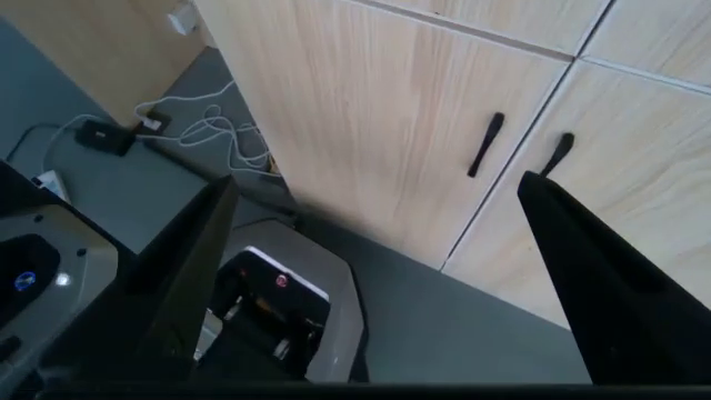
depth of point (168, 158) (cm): 129.5
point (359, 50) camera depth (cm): 42.7
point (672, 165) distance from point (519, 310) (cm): 75.1
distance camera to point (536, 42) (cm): 31.5
